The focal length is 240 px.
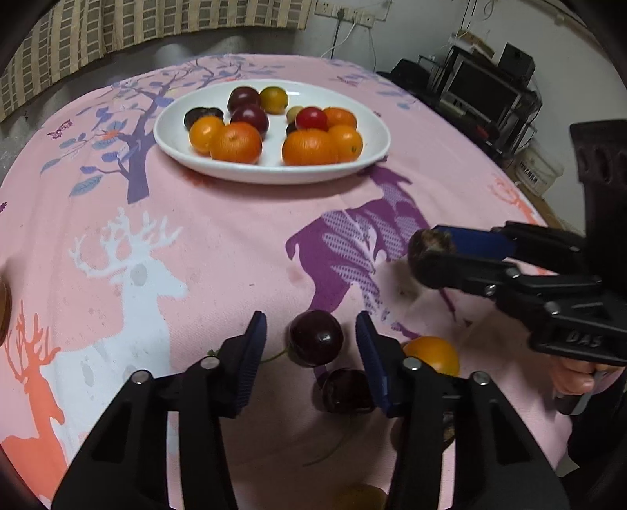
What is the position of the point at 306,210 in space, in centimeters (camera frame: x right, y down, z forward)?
(-0.3, -3.6, 18.4)

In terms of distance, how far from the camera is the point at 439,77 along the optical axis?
3.345 feet

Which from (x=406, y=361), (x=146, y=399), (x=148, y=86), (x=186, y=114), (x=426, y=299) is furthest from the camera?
(x=148, y=86)

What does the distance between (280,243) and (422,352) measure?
11.2 cm

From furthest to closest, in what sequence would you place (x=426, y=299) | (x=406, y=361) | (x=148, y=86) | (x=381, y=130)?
(x=148, y=86), (x=381, y=130), (x=426, y=299), (x=406, y=361)

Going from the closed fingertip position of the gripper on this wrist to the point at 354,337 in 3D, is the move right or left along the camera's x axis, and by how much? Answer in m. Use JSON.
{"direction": "right", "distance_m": 0.027}

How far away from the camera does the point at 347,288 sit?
0.156 meters

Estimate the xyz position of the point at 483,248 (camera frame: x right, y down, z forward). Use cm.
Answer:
(11.0, -0.6, 12.4)

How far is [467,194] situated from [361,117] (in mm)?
169

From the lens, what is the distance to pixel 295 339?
11.6cm

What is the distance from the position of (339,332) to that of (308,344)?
0.055 ft

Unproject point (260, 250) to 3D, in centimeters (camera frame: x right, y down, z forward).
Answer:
(-3.3, -0.5, 15.8)

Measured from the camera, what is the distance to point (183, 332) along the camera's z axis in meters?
0.120

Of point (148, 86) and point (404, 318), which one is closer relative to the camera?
point (404, 318)

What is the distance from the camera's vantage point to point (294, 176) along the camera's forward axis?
0.533 ft

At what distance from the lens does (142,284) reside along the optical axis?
5.03 inches

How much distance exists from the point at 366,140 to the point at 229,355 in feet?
0.855

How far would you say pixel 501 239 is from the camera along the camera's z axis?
116 mm

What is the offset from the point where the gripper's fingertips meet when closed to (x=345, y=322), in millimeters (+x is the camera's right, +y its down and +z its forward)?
(21, 4, 12)

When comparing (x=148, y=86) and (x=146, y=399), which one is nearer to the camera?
(x=146, y=399)

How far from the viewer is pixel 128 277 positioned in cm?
12.7

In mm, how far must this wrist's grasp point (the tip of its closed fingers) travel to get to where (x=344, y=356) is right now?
30

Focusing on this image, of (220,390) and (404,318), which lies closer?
(220,390)

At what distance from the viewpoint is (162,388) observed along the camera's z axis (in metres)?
0.067

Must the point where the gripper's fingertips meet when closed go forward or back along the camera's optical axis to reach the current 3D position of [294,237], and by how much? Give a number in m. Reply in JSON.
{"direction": "forward", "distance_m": 0.038}

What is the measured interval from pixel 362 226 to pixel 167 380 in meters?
0.165

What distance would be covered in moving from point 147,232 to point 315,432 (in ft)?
0.562
